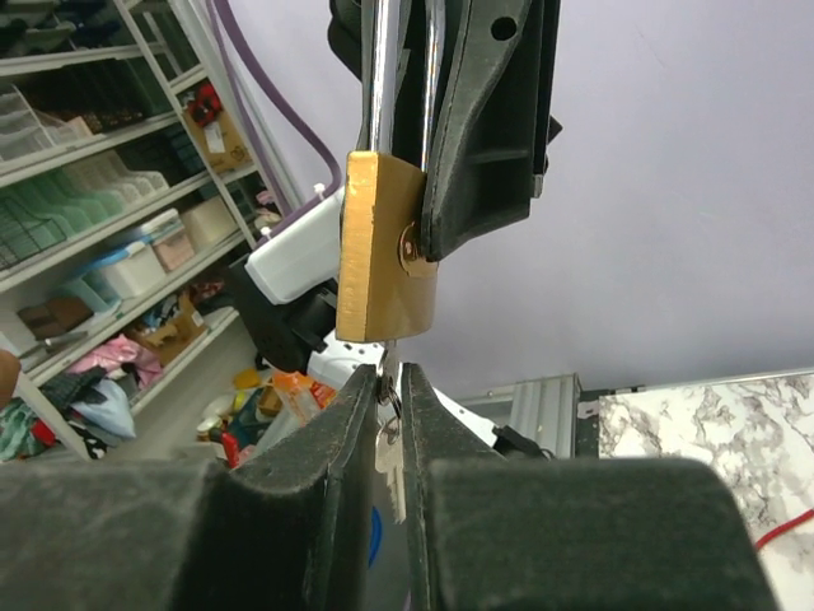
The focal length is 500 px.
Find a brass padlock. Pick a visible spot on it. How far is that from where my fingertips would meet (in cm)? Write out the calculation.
Where the fingertips would meet: pixel (389, 374), depth ≈ 14.9 cm
Brass padlock: pixel (386, 302), depth ≈ 12.4 cm
Ahead = object depth − fingertip depth = 12.4 − 14.9 = -2.5 cm
Right of the fingertips ≈ 0.0 cm
Down from the fingertips ≈ -2.1 cm
Distance = √(ahead² + right² + down²) = √((-2.5)² + 0.0² + (-2.1)²) = 3.3 cm
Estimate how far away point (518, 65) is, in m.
0.175
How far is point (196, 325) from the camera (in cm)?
227.6
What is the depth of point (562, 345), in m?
0.738
